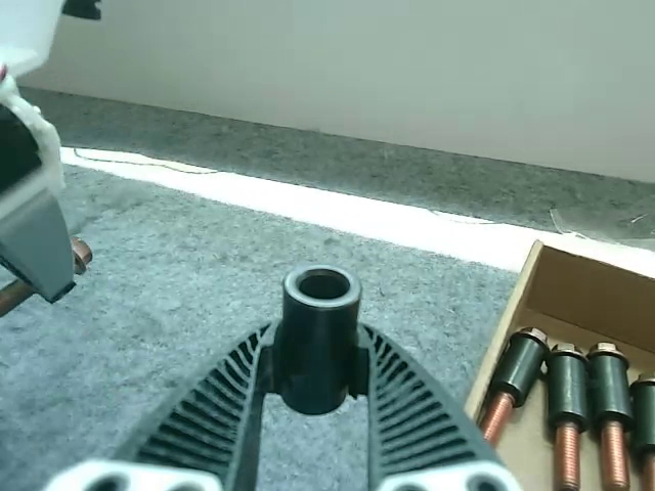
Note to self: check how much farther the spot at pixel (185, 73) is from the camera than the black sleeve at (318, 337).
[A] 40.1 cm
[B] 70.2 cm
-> A
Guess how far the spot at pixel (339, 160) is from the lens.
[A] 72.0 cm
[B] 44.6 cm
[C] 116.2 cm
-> B
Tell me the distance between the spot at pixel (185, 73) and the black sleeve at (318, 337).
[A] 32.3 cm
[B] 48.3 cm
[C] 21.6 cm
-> B
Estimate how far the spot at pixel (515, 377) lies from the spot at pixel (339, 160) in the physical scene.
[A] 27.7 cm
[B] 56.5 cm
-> A
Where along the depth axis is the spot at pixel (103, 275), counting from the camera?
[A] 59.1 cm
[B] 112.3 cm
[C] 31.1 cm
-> C
